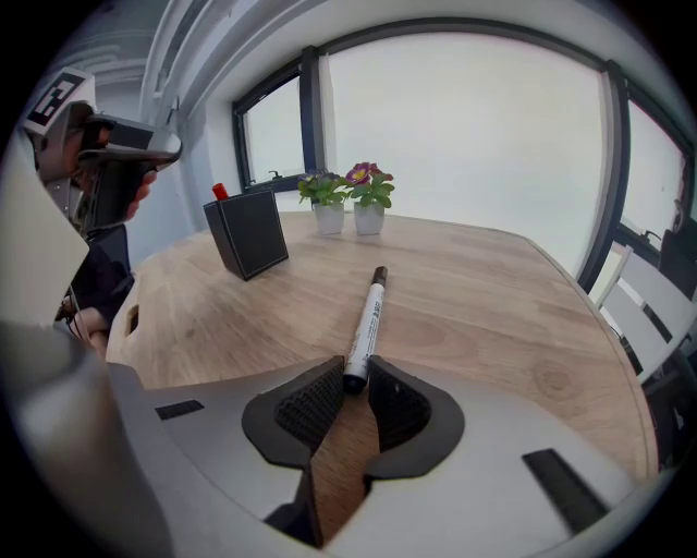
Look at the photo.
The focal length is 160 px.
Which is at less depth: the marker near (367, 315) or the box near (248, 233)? the marker
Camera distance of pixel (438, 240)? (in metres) about 0.324 m
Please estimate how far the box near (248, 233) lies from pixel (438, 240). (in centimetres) about 34.7 cm
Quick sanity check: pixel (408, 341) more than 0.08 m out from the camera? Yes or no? yes
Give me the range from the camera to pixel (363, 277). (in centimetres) about 21.2 cm
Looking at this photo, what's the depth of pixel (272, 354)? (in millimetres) about 118 mm
